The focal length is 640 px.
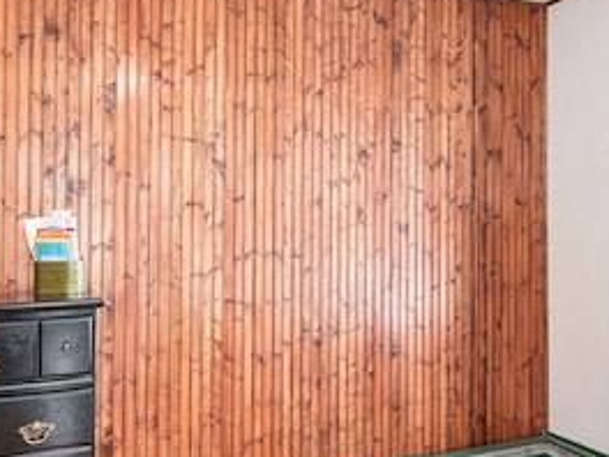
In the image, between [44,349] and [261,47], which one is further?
[261,47]

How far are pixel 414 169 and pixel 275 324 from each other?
112 cm

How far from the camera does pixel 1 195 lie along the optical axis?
268 centimetres

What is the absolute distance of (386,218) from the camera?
3455 millimetres

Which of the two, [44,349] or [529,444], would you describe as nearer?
[44,349]

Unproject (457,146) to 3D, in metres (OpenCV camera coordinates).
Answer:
(0.84, -0.46, 3.63)

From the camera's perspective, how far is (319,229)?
129 inches

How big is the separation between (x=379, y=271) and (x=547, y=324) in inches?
45.7

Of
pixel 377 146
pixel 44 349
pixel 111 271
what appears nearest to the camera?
pixel 44 349

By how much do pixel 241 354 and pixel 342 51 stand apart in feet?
5.29

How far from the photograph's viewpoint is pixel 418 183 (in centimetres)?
353

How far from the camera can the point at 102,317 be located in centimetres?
284

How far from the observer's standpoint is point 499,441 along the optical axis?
12.3 ft

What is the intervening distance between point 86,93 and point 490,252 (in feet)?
7.71

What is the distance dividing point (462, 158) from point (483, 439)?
158 cm

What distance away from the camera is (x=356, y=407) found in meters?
3.39

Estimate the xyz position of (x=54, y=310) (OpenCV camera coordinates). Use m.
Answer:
(-0.91, 0.29, 2.28)

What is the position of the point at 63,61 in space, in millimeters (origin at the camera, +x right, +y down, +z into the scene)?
(-1077, -746, 2763)

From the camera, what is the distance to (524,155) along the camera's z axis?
3.82 m

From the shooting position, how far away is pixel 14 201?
270cm

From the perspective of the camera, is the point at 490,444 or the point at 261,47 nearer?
the point at 261,47

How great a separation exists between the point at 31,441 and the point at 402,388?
1940 mm

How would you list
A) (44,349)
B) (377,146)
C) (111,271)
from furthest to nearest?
(377,146) → (111,271) → (44,349)
